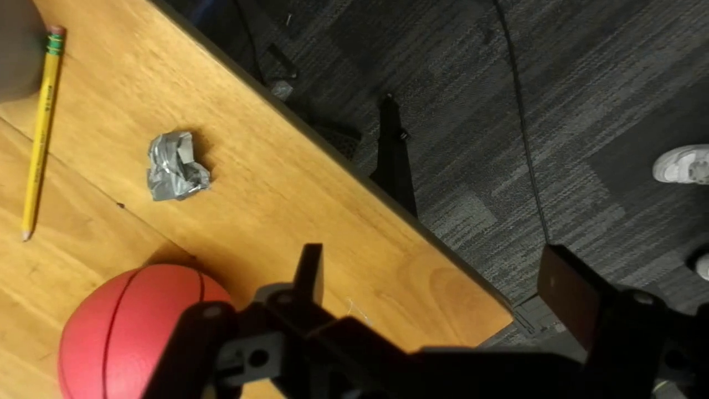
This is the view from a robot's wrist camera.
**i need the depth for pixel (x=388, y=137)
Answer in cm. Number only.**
77.3

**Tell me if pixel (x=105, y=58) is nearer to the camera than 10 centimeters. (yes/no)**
No

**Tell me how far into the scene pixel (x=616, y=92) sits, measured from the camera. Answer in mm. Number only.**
1107

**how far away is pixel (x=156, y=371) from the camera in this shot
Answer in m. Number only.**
0.087

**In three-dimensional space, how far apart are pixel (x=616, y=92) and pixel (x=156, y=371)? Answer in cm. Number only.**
130.9

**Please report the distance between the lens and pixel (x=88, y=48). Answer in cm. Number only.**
27.4

